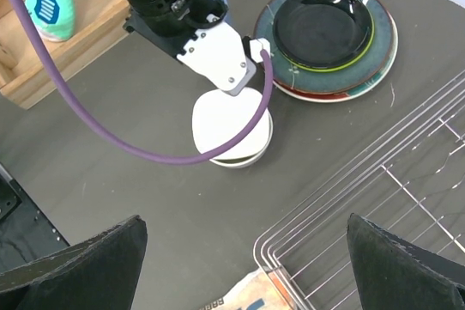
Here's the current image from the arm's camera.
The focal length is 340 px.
What's the distance between the gripper's fingertips and the dish rack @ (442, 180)?
Answer:
41.4 centimetres
